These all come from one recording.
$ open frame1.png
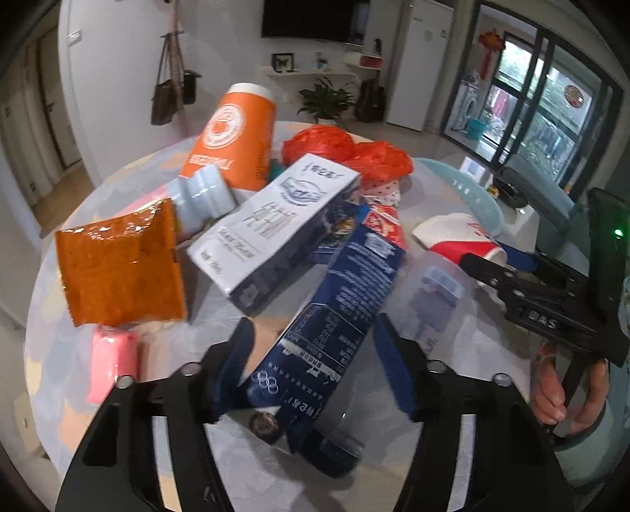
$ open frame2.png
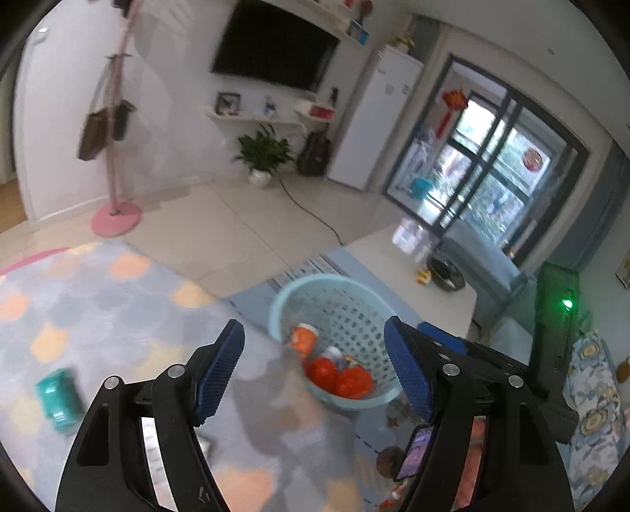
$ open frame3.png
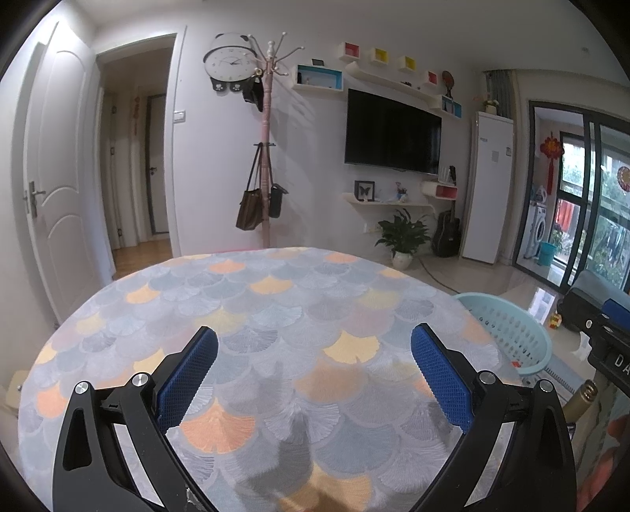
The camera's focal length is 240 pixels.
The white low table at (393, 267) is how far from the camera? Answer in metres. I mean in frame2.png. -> 1.043
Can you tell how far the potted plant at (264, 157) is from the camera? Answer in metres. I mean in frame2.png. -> 1.708
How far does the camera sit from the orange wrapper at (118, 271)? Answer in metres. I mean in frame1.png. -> 0.113
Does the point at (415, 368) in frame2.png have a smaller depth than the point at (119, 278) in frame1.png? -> yep
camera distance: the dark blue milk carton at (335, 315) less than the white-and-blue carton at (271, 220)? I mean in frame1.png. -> yep
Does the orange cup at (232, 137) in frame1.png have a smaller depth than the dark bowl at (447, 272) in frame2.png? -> yep
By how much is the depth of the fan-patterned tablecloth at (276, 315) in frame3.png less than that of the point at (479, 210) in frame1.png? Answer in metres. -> 0.231
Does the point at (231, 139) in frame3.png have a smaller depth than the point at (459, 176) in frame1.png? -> nope
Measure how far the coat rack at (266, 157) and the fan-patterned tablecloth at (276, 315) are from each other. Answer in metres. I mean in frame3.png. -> 1.336
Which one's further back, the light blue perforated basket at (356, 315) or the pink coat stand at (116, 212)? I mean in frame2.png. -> pink coat stand
